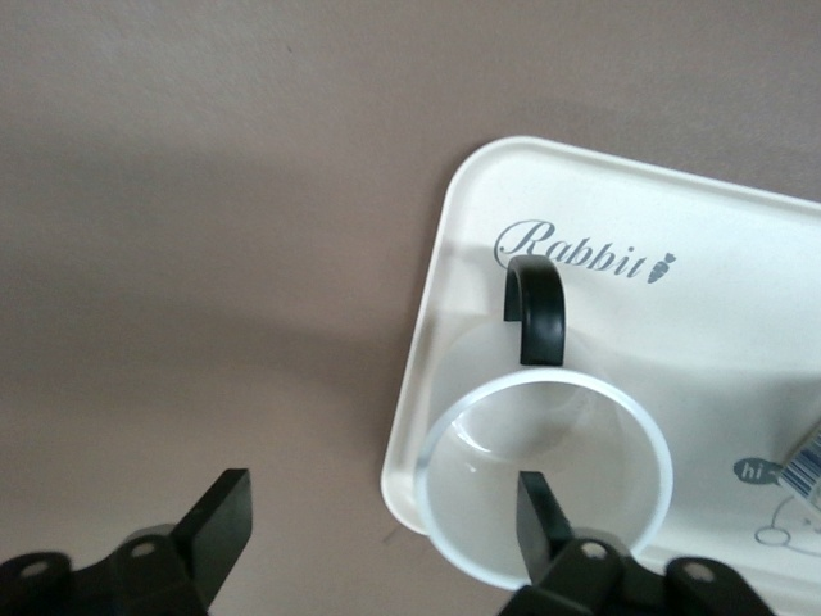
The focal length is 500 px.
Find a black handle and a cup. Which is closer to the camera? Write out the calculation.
Black handle: pixel (534, 294), depth ≈ 18.2 cm
Cup: pixel (522, 401), depth ≈ 26.5 cm
Depths: 18.2 < 26.5
Closer: black handle
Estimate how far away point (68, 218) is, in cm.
25.9
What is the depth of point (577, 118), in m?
0.230
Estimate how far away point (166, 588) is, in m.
0.091
